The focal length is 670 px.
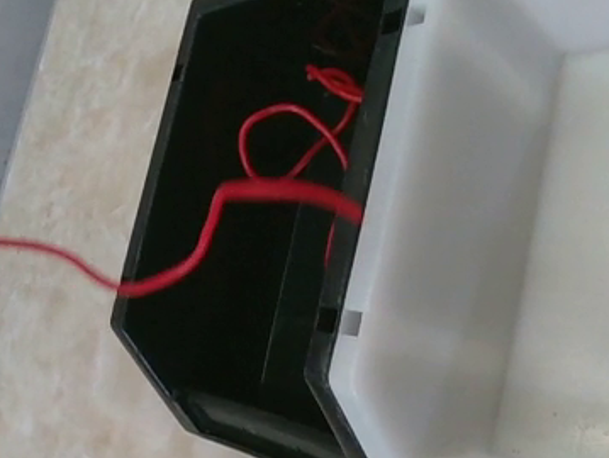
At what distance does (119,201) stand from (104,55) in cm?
14.6

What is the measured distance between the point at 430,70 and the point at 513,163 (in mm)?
49

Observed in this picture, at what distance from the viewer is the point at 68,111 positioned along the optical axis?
55.2 cm

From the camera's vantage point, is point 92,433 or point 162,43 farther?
point 162,43

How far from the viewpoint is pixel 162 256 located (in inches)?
10.54

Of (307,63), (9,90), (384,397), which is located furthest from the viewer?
(9,90)

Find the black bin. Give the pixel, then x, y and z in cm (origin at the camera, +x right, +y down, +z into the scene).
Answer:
(228, 382), at (-3.3, 6.8, 29.0)

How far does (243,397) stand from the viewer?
0.973 feet

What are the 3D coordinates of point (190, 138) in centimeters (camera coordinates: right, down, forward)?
(-4.6, -3.7, 27.7)

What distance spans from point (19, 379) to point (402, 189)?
1.331 feet

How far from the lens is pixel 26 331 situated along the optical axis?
0.50 m

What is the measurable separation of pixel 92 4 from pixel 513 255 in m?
0.48

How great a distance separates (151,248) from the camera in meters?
0.27

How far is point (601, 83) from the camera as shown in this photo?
0.752ft

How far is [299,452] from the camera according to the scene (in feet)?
0.77

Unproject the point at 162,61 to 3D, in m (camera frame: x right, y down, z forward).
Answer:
(-0.096, -0.112, 0.462)

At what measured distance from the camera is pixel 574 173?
22.7cm

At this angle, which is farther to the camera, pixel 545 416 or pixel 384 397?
pixel 545 416

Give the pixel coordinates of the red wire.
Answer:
(31, 245)
